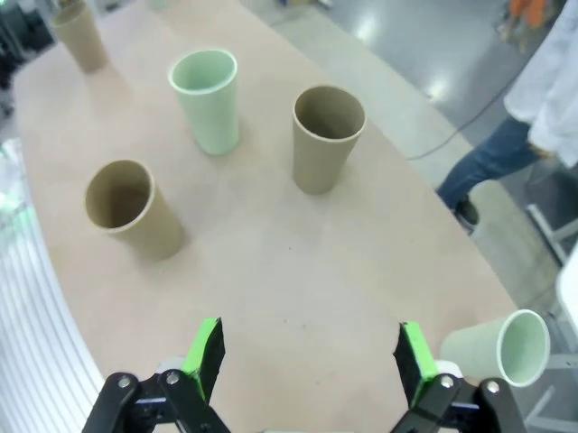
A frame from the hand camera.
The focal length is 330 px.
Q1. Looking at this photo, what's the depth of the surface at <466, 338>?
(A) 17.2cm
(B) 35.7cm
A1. B

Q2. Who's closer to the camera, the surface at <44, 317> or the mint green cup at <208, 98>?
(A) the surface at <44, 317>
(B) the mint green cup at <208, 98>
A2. B

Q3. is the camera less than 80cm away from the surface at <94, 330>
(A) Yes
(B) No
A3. A

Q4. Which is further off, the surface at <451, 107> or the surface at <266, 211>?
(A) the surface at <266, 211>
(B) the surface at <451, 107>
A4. B

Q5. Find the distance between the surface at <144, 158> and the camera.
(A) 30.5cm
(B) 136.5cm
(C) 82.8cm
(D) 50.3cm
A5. D

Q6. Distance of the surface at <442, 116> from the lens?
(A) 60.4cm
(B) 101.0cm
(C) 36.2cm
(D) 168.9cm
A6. D

